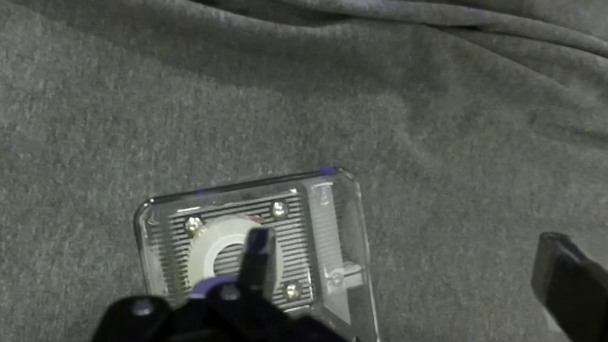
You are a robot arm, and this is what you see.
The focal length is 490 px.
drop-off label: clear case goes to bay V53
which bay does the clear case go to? Bay V53
I'm trying to tell which is farther from the camera, the spot at [115, 65] or the spot at [520, 46]. The spot at [520, 46].
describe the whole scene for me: A clear plastic case with a ridged panel, metal screws and a white ring sits at the lower part of the view. Dark gripper parts show at the bottom and right edges. Everything rests on a wrinkled surface.
please estimate depth for the spot at [505, 180]
Roughly is fine. 35 cm.
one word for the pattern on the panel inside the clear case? Ridged
Work out how far the white tape roll at [202, 255] is from the camera's viewpoint. Roughly is fine. 30 cm.
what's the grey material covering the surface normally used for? Soft fabric like this is normally used for clothing or as a cover.
